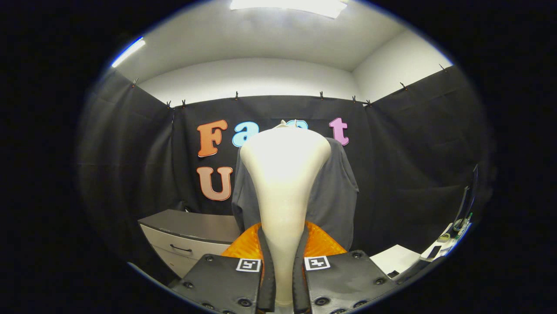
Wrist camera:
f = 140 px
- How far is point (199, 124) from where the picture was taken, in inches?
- about 45.9 in
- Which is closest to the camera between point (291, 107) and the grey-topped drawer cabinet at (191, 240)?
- the grey-topped drawer cabinet at (191, 240)
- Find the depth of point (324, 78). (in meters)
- about 1.782 m
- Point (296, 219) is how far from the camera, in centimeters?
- about 11.1 cm
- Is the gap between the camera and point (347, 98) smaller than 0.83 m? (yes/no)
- no
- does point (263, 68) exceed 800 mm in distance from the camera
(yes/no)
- yes
